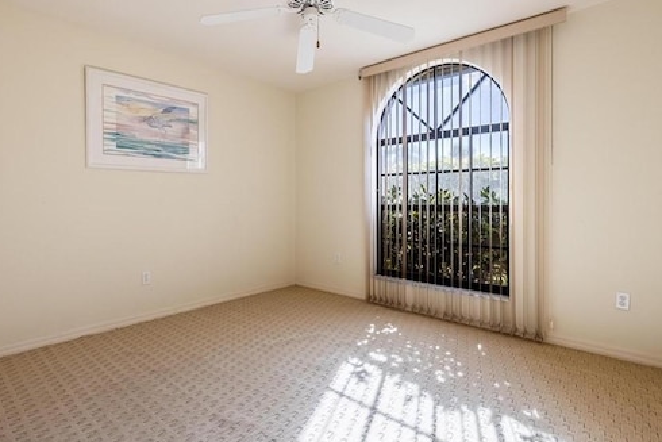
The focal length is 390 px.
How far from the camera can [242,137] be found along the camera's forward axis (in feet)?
13.8

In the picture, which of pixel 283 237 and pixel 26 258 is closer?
pixel 26 258

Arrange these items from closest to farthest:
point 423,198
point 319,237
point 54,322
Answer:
point 54,322, point 423,198, point 319,237

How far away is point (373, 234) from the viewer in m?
4.12

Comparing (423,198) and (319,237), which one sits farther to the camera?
(319,237)

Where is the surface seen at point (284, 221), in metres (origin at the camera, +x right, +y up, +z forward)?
(-0.58, 0.01, 4.77)

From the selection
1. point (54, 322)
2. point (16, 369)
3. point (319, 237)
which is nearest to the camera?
point (16, 369)

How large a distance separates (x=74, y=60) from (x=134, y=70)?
46 centimetres

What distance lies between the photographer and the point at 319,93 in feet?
14.9

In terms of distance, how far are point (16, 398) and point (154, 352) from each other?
82cm

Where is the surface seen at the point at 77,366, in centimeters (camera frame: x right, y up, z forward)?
(-166, -95, 250)

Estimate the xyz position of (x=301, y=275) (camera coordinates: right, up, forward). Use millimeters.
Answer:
(-370, -657, 4853)

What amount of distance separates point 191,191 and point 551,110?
10.4 ft

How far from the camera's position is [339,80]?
171 inches

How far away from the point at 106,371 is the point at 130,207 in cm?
139

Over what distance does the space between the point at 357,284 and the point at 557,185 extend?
2.13 meters

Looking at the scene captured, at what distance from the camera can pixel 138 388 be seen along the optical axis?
2258 mm

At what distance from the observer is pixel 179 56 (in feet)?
11.6

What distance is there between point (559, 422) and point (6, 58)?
4036mm

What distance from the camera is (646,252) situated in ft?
8.98

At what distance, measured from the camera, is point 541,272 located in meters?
3.10

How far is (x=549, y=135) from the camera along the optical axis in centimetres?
304

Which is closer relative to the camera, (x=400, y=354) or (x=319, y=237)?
(x=400, y=354)
